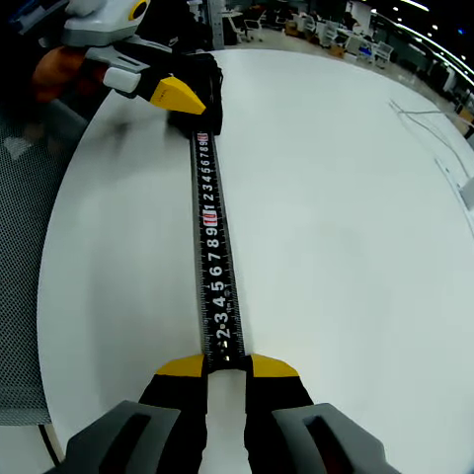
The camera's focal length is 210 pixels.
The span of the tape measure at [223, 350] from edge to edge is 0.02m.
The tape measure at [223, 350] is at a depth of 0.11m.
